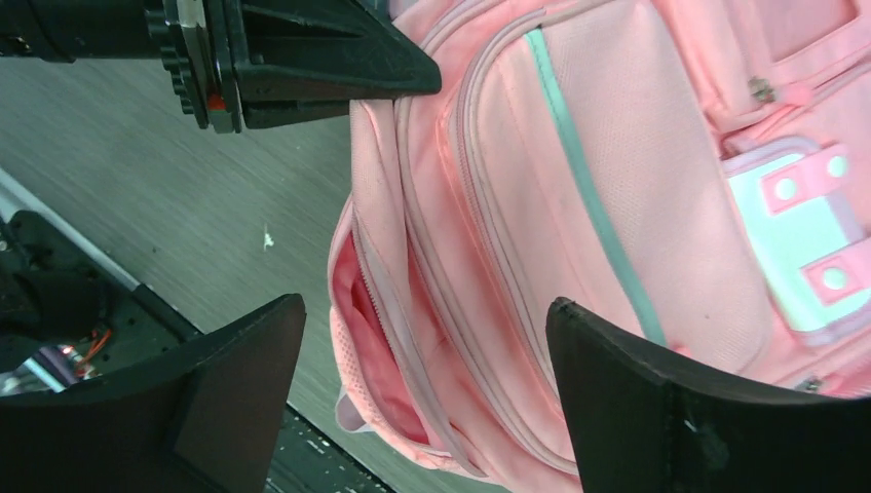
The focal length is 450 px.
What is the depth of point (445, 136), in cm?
19.2
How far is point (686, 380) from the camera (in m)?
0.08
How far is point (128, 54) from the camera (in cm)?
15.6
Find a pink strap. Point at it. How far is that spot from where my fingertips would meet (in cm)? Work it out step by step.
Where the fingertips would meet: at (421, 306), depth ≈ 14.9 cm
Pink strap: at (811, 177), depth ≈ 25.4 cm
Forward = object depth - fingertip depth = 25.4 - 14.9 = 10.5 cm
Right of the fingertips ≈ 22.4 cm
Down from the fingertips ≈ -6.1 cm
Distance = sqrt(forward^2 + right^2 + down^2) = sqrt(10.5^2 + 22.4^2 + (-6.1)^2) = 25.5 cm
